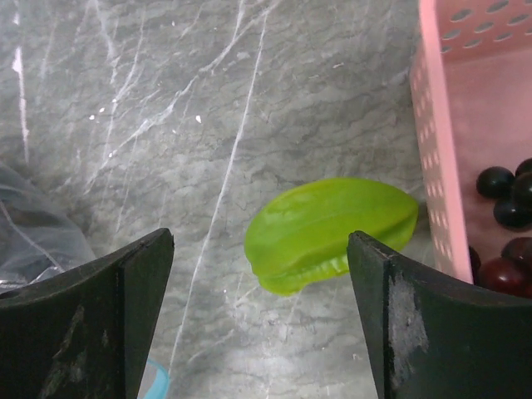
Should you shift left or right to be lined up with the pink basket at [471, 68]?
Answer: Right
If the gripper moves 22 cm in the direction it points, is it still short of the pink basket, or not? (Y/N)
Answer: N
